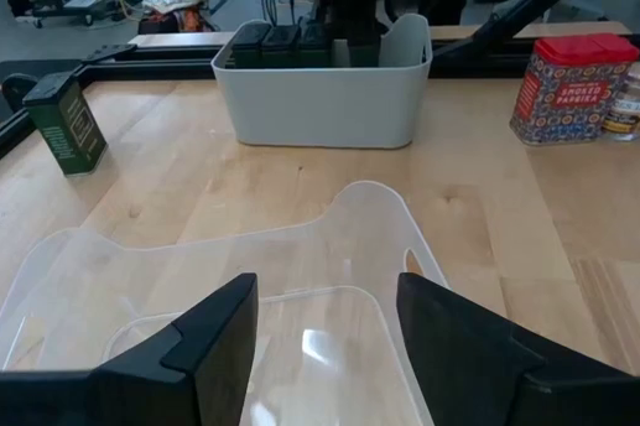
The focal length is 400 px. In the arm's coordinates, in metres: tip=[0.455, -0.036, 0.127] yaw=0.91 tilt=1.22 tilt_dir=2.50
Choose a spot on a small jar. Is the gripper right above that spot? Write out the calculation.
Small jar: at (638, 98)
Where the gripper would land: below the picture
Gap right in the picture ≈ 0.279 m
Gap up in the picture ≈ 0.251 m
Picture right, in the arm's axes = (cos(yaw), sin(yaw)) = (cos(0.91), sin(0.91)) = (0.614, 0.790)
Picture up, in the arm's axes = (-sin(yaw), cos(yaw)) = (-0.790, 0.614)
Move = gap right · picture right + gap up · picture up = 0.279 · (0.614, 0.790) + 0.251 · (-0.790, 0.614) = (-0.027, 0.375) m
New position = tip + move = (0.455, -0.036) + (-0.027, 0.375) = (0.428, 0.339) m
Distance to move = √((-0.027)² + 0.375²) = 0.376 m
Lined up (within 0.02 m)? 0.376 ≥ 0.02, so no
